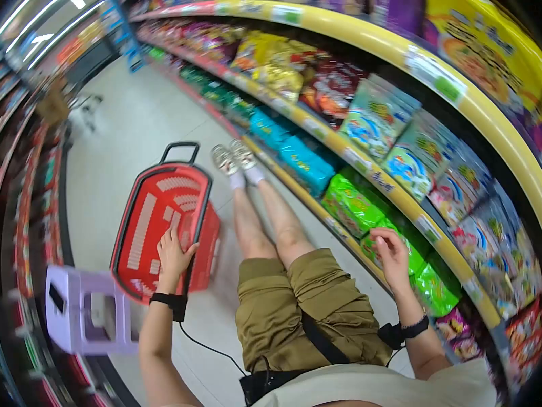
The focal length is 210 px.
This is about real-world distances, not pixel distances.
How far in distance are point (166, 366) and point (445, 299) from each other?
0.725 m

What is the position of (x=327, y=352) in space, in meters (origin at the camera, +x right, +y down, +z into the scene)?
(0.120, 0.306, 0.340)

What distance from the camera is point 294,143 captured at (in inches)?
26.28

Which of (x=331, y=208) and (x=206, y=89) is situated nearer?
(x=331, y=208)

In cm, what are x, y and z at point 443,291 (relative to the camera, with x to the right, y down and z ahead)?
(52.3, 26.2, 42.3)

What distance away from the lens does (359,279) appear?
74.9 cm

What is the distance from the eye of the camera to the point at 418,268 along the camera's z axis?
48.3 centimetres

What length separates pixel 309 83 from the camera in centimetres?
49.6

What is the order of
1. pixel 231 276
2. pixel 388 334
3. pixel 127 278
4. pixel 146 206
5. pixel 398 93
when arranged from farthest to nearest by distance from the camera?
pixel 231 276
pixel 146 206
pixel 127 278
pixel 398 93
pixel 388 334

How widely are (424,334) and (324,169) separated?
1.752ft

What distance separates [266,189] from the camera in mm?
820

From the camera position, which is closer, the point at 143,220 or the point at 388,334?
the point at 388,334

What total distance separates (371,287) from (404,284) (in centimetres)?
49.6

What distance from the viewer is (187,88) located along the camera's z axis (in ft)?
3.465

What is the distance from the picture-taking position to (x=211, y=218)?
2.556ft

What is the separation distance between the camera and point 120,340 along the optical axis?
57.2 centimetres

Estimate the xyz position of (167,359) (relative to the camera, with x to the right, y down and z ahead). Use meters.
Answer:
(-0.187, 0.287, 0.267)

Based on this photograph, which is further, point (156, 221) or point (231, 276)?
point (231, 276)

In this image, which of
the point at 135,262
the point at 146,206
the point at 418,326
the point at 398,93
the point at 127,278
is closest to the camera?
the point at 418,326

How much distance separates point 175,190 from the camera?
79.2 cm

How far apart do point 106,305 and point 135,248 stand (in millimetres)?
566

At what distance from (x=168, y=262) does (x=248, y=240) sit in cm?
30.0

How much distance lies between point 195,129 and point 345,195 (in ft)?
3.172
